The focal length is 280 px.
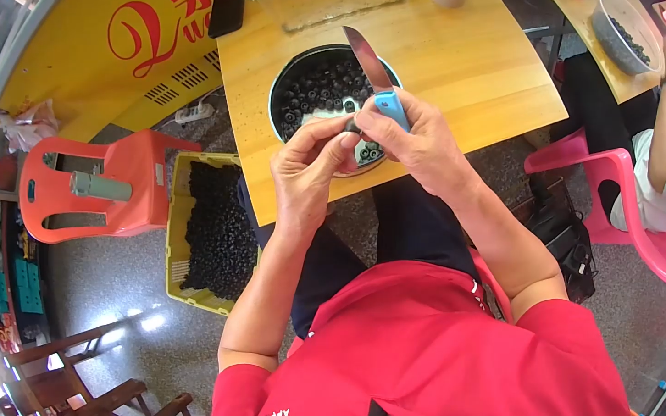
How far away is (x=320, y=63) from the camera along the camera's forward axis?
416 mm

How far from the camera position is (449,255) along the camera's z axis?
0.506 metres

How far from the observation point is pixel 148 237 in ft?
3.509

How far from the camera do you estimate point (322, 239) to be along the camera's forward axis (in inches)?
20.47

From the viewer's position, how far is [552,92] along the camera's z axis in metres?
0.378

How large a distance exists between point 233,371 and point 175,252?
2.214ft

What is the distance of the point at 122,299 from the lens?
42.35 inches

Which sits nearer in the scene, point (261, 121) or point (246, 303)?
point (246, 303)

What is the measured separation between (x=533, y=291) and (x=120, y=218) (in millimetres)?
1078

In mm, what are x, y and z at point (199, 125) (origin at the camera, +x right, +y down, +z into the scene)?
(-568, -338, 1055)

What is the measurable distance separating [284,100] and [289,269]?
0.858 feet

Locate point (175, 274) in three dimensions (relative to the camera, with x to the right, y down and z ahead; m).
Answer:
(-0.540, 0.230, 0.839)

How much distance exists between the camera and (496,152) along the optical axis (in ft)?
2.904

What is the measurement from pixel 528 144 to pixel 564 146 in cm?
23.4

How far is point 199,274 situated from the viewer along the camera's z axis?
2.877ft

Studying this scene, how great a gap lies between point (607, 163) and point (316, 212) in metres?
0.691

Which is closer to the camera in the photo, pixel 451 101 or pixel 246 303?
pixel 246 303

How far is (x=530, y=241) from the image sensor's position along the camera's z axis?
0.274 metres

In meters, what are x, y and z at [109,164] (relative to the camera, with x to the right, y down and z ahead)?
(-0.811, -0.146, 0.773)

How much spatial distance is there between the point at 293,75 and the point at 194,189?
640 millimetres
